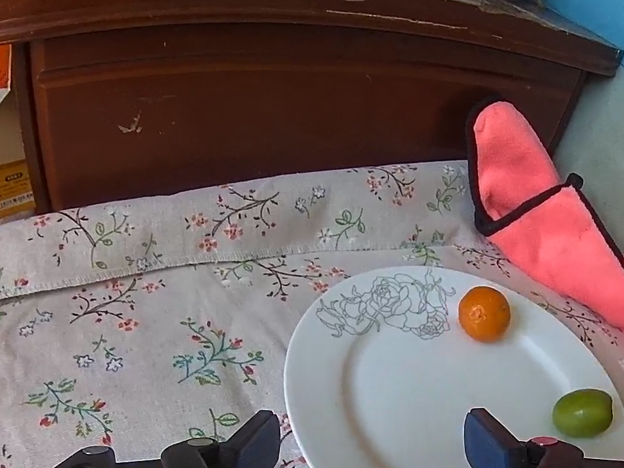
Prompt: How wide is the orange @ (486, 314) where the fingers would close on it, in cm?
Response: about 3.4 centimetres

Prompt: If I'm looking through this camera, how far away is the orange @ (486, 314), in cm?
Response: about 28.5 centimetres

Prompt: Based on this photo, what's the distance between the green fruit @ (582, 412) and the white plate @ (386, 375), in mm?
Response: about 111 millimetres

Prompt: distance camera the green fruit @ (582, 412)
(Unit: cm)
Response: about 24.2 centimetres

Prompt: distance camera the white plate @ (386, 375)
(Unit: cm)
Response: about 26.0 centimetres

